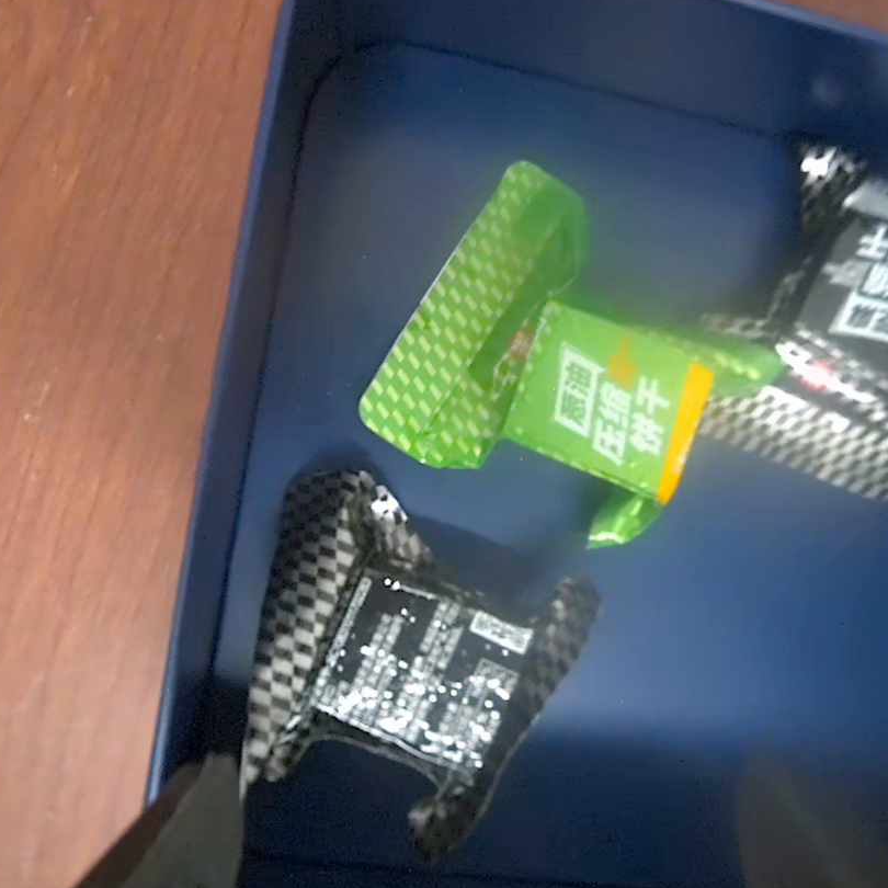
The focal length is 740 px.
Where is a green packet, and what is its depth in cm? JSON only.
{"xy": [507, 362], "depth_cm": 17.3}
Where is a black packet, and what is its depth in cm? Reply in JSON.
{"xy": [397, 663], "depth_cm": 16.1}
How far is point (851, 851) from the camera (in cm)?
7.1
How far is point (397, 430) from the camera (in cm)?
17.3
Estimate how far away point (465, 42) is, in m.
0.171
